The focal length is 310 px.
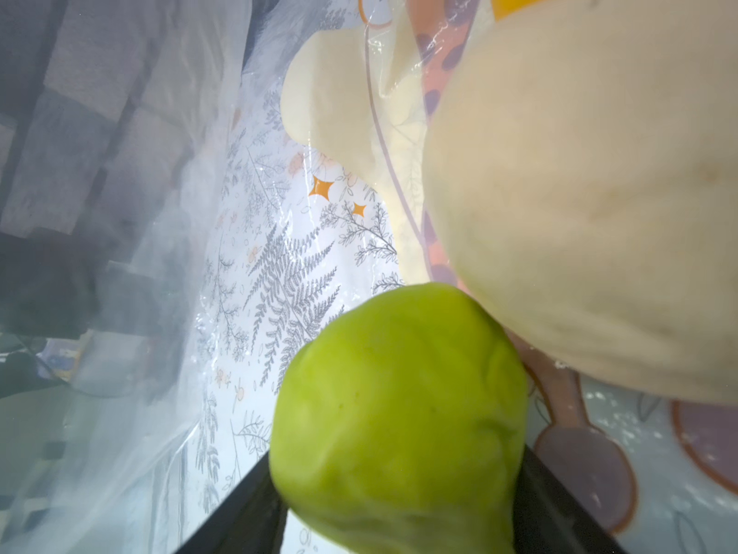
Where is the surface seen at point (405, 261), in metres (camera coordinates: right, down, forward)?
(0.019, -0.007, 0.149)

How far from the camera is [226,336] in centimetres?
26.8

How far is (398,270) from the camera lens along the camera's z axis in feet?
0.495

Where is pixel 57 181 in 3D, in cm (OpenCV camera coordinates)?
(-49.3, -14.2, 53.9)

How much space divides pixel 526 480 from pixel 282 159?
0.926ft

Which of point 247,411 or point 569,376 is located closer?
point 569,376

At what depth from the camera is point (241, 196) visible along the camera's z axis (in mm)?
337

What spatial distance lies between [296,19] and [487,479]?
0.453 metres

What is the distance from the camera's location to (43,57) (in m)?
0.445

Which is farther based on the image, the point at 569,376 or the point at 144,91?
the point at 144,91

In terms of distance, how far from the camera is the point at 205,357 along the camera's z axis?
287 millimetres

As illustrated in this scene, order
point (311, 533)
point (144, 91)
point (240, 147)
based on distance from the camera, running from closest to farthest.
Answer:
point (311, 533) → point (240, 147) → point (144, 91)

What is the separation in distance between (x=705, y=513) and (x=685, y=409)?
0.068 feet

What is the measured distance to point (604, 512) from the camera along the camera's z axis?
0.076m

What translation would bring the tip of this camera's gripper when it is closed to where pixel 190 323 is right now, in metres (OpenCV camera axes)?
(-0.191, -0.006, 0.243)

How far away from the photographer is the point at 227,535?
63mm

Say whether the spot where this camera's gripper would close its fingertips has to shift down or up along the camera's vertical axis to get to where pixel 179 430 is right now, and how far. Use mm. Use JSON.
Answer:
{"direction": "down", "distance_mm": 74}

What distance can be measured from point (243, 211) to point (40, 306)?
0.634 feet

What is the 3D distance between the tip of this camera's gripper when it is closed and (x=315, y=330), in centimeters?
10.1

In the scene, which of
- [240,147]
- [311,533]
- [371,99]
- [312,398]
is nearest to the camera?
[312,398]

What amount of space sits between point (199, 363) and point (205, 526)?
0.856 feet

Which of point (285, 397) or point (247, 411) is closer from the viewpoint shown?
point (285, 397)

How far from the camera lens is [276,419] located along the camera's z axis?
0.249 feet

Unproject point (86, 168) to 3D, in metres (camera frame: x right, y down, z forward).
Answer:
(-0.451, -0.163, 0.540)

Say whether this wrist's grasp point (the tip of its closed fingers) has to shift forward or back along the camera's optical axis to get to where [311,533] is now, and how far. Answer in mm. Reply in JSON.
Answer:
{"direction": "forward", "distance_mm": 50}

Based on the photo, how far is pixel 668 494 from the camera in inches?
2.71

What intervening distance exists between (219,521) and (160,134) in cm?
62.7
